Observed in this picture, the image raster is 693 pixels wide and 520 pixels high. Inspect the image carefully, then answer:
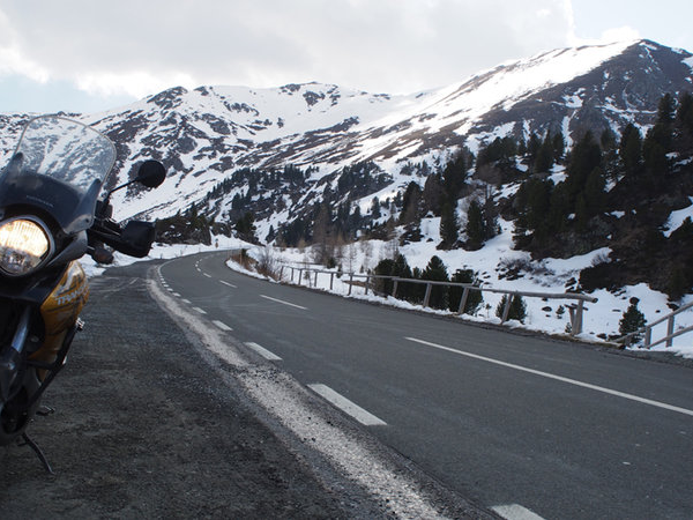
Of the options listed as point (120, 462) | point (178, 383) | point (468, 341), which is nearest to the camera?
point (120, 462)

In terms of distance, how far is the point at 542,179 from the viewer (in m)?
62.3

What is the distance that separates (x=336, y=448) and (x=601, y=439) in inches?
78.6

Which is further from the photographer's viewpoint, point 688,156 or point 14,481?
point 688,156

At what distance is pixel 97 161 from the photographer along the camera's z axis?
3106 millimetres

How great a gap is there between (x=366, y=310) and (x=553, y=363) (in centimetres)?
767

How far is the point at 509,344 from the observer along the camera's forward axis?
927 cm

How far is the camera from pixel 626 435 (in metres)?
3.97

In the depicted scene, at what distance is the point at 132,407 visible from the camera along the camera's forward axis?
3.71 meters

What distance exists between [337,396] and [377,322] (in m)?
6.67

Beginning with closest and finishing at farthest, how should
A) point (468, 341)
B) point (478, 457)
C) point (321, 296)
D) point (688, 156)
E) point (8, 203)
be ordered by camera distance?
point (8, 203), point (478, 457), point (468, 341), point (321, 296), point (688, 156)

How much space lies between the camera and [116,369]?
4.84m

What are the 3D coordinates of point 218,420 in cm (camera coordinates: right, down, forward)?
(-90, 113, 358)

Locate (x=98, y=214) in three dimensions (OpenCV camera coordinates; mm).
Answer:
(-1500, -275, 3047)

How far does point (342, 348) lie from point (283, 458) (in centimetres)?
410

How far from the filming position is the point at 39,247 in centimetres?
215

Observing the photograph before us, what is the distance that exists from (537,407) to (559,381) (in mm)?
1461

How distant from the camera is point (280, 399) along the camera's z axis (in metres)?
4.25

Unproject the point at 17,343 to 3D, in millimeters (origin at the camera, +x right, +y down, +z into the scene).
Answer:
(-1361, 347, 2068)

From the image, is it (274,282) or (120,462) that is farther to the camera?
(274,282)

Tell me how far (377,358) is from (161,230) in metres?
70.6

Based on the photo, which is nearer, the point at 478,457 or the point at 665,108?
the point at 478,457

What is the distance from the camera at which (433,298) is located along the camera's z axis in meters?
33.5
